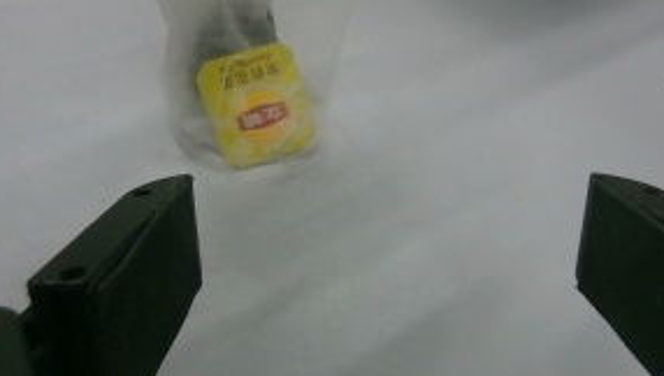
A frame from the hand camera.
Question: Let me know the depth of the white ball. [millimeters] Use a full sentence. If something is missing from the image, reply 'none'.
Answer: none

Question: Give the pixel coordinates of a yellow tag. If something is missing from the image, reply 'none'.
Answer: column 254, row 103

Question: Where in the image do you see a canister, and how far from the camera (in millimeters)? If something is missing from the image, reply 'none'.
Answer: none

Question: Quick one: depth of the spot at pixel column 340, row 128 (millimeters)? Use a full sentence.
Answer: The range from the camera to the spot at pixel column 340, row 128 is 167 millimetres.

Question: I want to know how far the spot at pixel column 544, row 26 is from the spot at pixel column 474, row 168. [millimeters] Use a full sentence.
Answer: A straight line from the spot at pixel column 544, row 26 to the spot at pixel column 474, row 168 would be 95 millimetres long.

